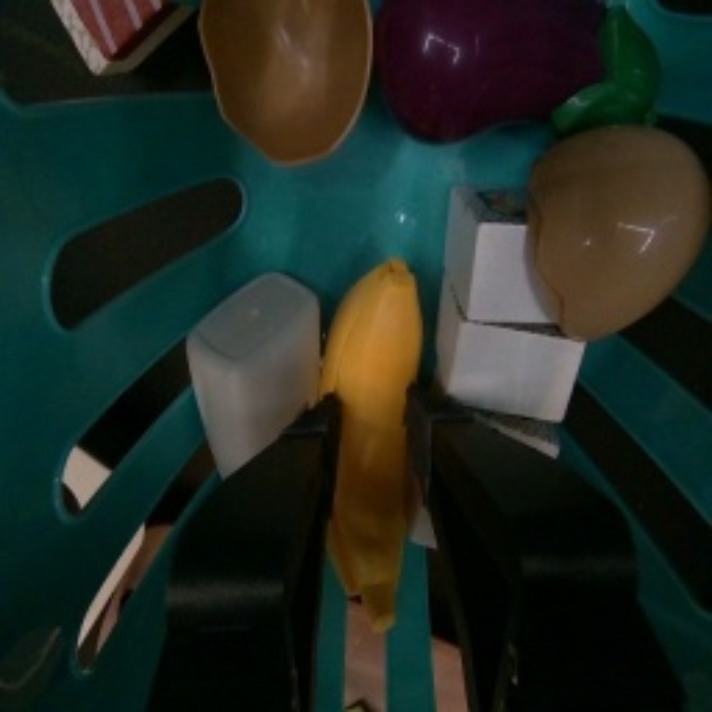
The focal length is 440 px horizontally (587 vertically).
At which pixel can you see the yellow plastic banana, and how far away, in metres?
[371,376], 0.136 metres

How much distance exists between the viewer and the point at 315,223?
0.505 feet

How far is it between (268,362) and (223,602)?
0.209 feet

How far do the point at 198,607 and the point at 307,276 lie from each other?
0.105m

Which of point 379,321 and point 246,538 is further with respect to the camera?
point 379,321

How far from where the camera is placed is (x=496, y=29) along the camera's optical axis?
0.106 meters

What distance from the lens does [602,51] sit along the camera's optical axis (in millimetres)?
113

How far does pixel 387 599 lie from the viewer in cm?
15.1

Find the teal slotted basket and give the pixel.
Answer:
[115,198]

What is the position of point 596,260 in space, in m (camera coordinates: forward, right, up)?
(0.106, 0.059, 0.018)

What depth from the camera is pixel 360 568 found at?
0.149m

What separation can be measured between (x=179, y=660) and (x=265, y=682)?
1.4 centimetres

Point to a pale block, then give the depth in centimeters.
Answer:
[257,371], 12.5 centimeters

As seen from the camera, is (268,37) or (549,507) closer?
(549,507)

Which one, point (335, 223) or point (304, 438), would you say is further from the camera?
point (335, 223)

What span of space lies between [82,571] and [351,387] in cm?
8.0

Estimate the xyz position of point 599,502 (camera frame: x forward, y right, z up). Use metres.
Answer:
(0.076, 0.043, -0.019)

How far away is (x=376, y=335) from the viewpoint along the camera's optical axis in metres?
0.135

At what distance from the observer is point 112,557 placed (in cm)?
11.3

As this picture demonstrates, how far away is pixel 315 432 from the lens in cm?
11.2
